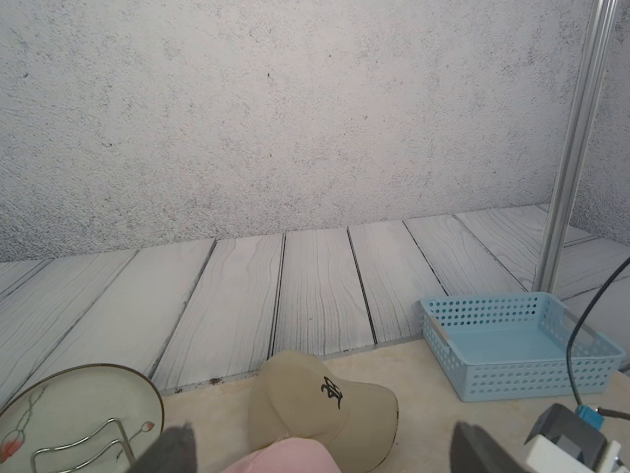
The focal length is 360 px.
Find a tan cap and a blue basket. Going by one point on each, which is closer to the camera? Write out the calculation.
Tan cap: at (305, 403), depth: about 51.1 cm
Blue basket: at (497, 339), depth: about 74.7 cm
Compare the depths: 51.1 < 74.7
Closer to the camera: tan cap
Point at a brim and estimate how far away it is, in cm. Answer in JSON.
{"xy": [359, 448], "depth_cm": 50.4}
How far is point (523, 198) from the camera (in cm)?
79.2
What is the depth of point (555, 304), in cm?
73.0
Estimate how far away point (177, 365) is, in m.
0.63
